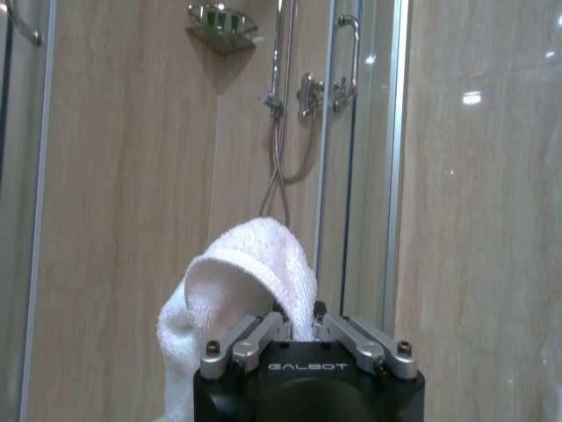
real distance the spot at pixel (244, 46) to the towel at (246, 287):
121.4 centimeters
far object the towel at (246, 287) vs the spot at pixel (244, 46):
The spot at pixel (244, 46)
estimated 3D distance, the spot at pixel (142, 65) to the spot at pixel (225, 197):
48.2 centimeters
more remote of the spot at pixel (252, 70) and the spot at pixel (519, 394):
The spot at pixel (252, 70)
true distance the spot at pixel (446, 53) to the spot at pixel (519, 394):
70.7 centimeters
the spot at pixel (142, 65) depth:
102.6 centimeters
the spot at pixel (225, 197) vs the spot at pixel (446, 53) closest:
The spot at pixel (446, 53)
